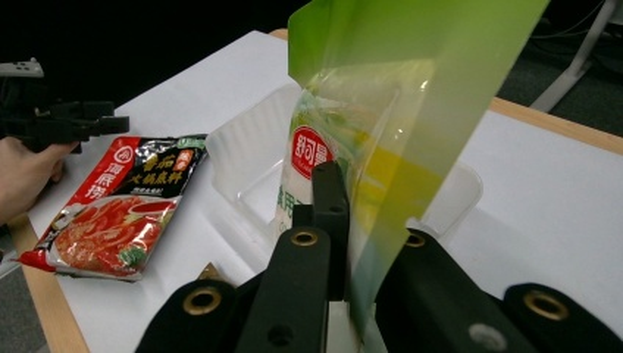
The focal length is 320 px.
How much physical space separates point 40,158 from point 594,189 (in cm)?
64.0

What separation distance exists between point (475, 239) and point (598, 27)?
1.460m

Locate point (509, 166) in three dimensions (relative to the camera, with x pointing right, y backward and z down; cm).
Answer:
(22.2, -35.3, -1.2)

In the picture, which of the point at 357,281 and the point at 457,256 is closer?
the point at 357,281

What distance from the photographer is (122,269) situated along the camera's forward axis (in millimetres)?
306

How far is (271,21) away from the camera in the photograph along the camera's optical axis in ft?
4.659

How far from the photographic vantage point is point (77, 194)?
385mm

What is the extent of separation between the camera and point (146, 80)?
1040mm

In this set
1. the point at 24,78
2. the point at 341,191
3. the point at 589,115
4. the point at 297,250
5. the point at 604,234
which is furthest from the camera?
the point at 589,115

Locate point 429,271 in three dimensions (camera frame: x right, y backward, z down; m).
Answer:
(0.024, -0.065, 0.019)

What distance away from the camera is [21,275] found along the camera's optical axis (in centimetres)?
114.3

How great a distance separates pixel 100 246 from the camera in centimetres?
32.0

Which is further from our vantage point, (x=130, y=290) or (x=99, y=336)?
(x=130, y=290)

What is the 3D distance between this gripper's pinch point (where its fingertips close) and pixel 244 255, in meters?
0.244

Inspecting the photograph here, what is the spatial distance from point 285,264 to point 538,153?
1.299 feet

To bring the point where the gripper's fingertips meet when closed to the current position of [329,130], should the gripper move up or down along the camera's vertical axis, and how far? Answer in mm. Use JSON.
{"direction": "up", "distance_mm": 26}

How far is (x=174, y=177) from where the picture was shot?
1.268 ft

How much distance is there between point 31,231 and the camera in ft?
1.353

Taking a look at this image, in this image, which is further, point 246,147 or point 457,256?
point 246,147

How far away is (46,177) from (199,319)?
490mm

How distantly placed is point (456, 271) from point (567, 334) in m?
0.019

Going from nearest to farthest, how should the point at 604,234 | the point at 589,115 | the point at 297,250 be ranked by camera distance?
the point at 297,250 < the point at 604,234 < the point at 589,115

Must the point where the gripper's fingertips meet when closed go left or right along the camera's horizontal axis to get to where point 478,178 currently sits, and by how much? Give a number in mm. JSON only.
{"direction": "right", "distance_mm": 117}

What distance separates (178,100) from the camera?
54.3cm

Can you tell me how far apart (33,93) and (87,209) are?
0.529 feet

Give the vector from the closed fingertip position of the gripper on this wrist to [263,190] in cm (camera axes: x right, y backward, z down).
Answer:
(-6.5, -27.1, 0.7)

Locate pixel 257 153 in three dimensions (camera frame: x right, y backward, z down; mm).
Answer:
(-61, -375, -28)
